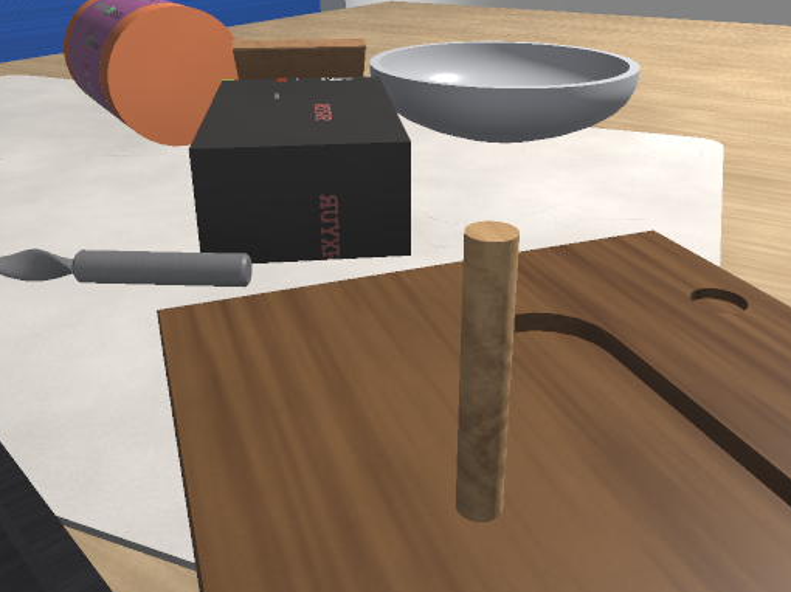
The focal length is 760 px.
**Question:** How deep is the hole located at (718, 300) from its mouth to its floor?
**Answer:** 0.3 centimeters

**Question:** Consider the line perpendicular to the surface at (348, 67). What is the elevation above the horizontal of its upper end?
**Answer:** 47°

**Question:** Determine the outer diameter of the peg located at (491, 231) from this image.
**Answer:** 0.8 centimeters

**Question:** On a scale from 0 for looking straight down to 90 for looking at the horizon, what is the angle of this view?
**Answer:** 63°

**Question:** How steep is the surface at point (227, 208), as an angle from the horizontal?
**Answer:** 90°

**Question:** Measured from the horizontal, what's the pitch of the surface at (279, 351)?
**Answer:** 0°

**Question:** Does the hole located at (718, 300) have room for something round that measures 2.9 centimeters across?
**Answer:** no

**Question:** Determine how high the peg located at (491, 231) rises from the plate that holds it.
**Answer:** 4.9 centimeters

